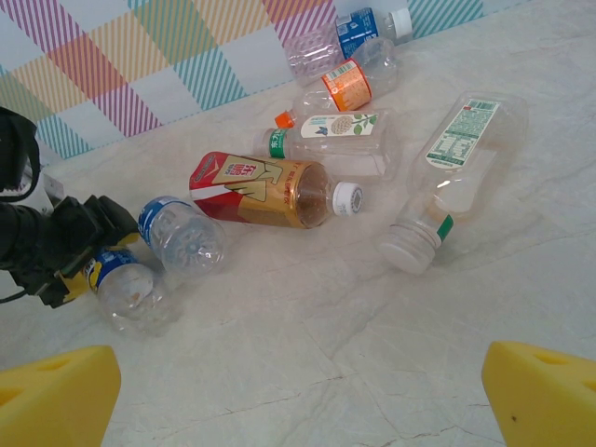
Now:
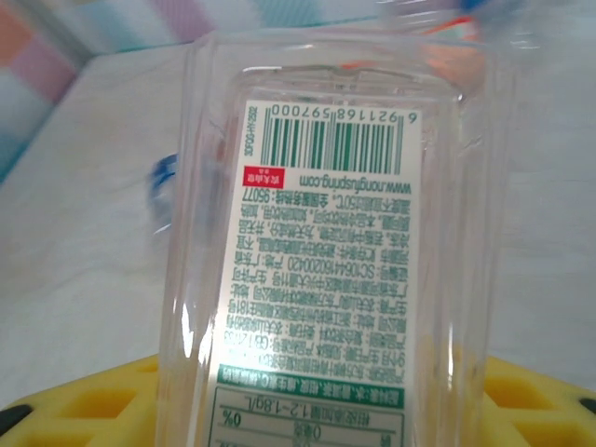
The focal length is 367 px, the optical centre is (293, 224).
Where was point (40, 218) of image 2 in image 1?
[17, 307]
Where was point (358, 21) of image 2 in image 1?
[275, 87]
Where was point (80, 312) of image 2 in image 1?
hidden
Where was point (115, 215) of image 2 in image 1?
hidden
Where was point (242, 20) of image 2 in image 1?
[182, 105]
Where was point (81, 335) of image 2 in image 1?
hidden
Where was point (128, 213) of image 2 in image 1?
hidden
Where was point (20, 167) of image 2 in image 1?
out of view
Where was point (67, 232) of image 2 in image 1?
hidden
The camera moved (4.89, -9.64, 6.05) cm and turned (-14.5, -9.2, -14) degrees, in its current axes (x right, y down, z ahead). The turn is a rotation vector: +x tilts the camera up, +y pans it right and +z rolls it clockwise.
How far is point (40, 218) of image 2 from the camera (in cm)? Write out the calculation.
Match in image 1: (17, 307)
Lens distortion: small
Corrected for the turn = (17, 307) rotated by (14.5, 9.2, 14) degrees = (101, 155)
Shift in y = 155 − 218 = -63 px
Pixels from centre = 155 − 224 = -69 px
Depth = (focal length × move down − pixels from centre × move ahead) ÷ shift = (367 × (-9.64) − (-69) × 6.05) ÷ (-63) = (-3537.88 − (-417.45)) ÷ (-63) = -3120.43 ÷ (-63) = 49.5 cm
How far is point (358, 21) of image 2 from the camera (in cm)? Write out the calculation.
Match in image 1: (275, 87)
Lens distortion: small
Corrected for the turn = (275, 87) rotated by (14.5, 9.2, 14) degrees = (387, -27)
Shift in y = -27 − 21 = -48 px
Pixels from centre = -27 − 224 = -251 px
Depth = (focal length × move down − pixels from centre × move ahead) ÷ shift = (367 × (-9.64) − (-251) × 6.05) ÷ (-48) = (-3537.88 − (-1518.55)) ÷ (-48) = -2019.33 ÷ (-48) = 42.1 cm
